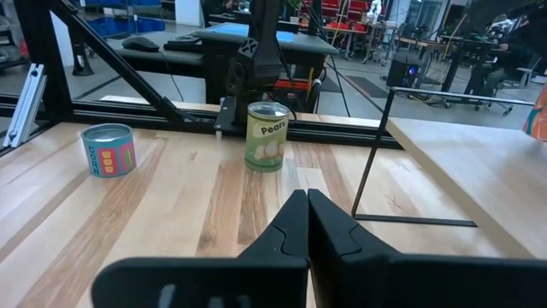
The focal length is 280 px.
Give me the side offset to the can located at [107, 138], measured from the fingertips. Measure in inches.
10.2 in to the left
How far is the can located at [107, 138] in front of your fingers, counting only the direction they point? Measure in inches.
11.3 in
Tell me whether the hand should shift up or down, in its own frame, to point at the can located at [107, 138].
down
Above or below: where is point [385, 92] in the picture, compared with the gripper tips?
above
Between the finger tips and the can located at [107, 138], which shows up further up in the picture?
the can located at [107, 138]
